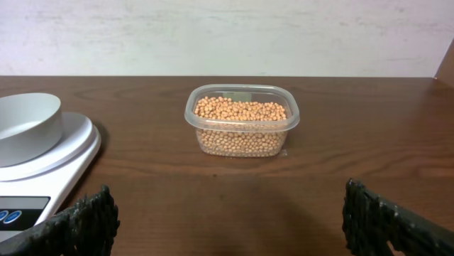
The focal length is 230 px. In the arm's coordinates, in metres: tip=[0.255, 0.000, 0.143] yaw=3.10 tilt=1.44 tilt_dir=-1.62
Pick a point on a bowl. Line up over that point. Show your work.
Bowl: at (30, 110)
Spot straight below the gripper: below the picture
Gap right in the picture ≈ -0.284 m
Gap up in the picture ≈ 0.231 m
Picture right, in the arm's axes = (cos(yaw), sin(yaw)) = (cos(3.10), sin(3.10)) = (-0.999, 0.042)
Picture up, in the arm's axes = (-sin(yaw), cos(yaw)) = (-0.042, -0.999)
Move = gap right × picture right + gap up × picture up = -0.284 × (-0.999, 0.042) + 0.231 × (-0.042, -0.999) = (0.274, -0.243) m
New position = tip + move = (0.255, 0.000) + (0.274, -0.243) = (0.529, -0.243) m
Length of the move = √(0.274² + (-0.243)²) = 0.366 m
Lined up before the move (within 0.02 m)? 0.366 ≥ 0.02, so no
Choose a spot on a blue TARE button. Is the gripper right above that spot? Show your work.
Blue TARE button: at (13, 216)
Spot straight below the gripper: below the picture
Gap right in the picture ≈ -0.223 m
Gap up in the picture ≈ 0.091 m
Picture right, in the arm's axes = (cos(yaw), sin(yaw)) = (cos(3.10), sin(3.10)) = (-0.999, 0.042)
Picture up, in the arm's axes = (-sin(yaw), cos(yaw)) = (-0.042, -0.999)
Move = gap right × picture right + gap up × picture up = -0.223 × (-0.999, 0.042) + 0.091 × (-0.042, -0.999) = (0.219, -0.100) m
New position = tip + move = (0.255, 0.000) + (0.219, -0.100) = (0.474, -0.100) m
Length of the move = √(0.219² + (-0.100)²) = 0.241 m
Lined up (within 0.02 m)? 0.241 ≥ 0.02, so no
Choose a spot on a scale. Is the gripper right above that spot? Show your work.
Scale: at (38, 180)
Spot straight below the gripper: below the picture
Gap right in the picture ≈ -0.228 m
Gap up in the picture ≈ 0.138 m
Picture right, in the arm's axes = (cos(yaw), sin(yaw)) = (cos(3.10), sin(3.10)) = (-0.999, 0.042)
Picture up, in the arm's axes = (-sin(yaw), cos(yaw)) = (-0.042, -0.999)
Move = gap right × picture right + gap up × picture up = -0.228 × (-0.999, 0.042) + 0.138 × (-0.042, -0.999) = (0.222, -0.147) m
New position = tip + move = (0.255, 0.000) + (0.222, -0.147) = (0.477, -0.147) m
Length of the move = √(0.222² + (-0.147)²) = 0.266 m
Lined up (within 0.02 m)? 0.266 ≥ 0.02, so no
